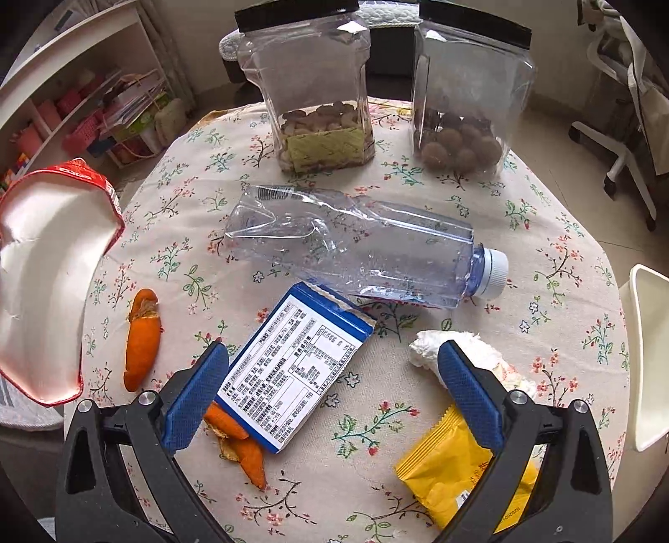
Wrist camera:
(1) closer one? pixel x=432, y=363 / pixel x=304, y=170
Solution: pixel x=432, y=363
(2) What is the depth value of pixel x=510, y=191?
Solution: roughly 19.3 cm
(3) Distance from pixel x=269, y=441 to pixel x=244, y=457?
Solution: roughly 2.2 cm
